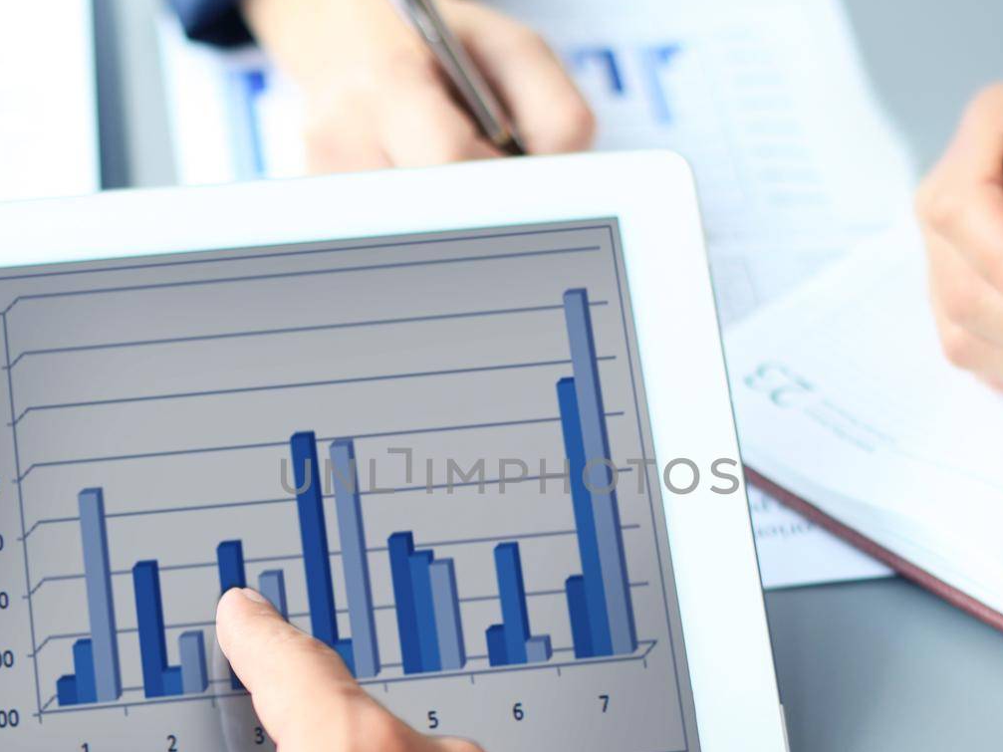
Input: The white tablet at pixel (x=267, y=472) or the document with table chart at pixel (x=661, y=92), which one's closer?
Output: the white tablet
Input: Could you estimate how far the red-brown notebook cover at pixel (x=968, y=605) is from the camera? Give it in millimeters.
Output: about 516 millimeters
